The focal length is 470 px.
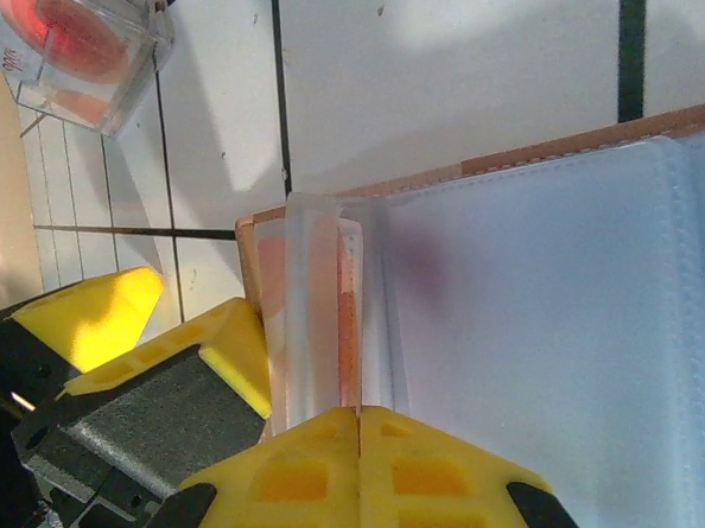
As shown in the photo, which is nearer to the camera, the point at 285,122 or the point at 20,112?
the point at 285,122

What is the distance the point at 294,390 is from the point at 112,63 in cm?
18.3

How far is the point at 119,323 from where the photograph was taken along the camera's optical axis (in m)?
0.23

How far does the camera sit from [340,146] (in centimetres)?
13.1

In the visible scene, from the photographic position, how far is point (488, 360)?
96 mm

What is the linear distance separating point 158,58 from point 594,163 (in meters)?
0.20

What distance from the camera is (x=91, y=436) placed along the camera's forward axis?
113 mm

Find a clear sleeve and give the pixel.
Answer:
[312,292]

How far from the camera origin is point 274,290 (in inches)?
5.55

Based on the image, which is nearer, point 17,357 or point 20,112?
point 17,357

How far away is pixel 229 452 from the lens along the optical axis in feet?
0.45

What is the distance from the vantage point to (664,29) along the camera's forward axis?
0.07 metres

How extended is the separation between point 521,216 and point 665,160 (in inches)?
0.97

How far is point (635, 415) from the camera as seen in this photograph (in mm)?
77

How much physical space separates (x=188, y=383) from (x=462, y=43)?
0.360 feet

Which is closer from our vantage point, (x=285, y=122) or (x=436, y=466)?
(x=436, y=466)

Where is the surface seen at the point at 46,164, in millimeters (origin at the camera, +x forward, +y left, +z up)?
(428, 284, 93)

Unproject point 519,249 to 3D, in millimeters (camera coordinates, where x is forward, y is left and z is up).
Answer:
(89, -32, 3)
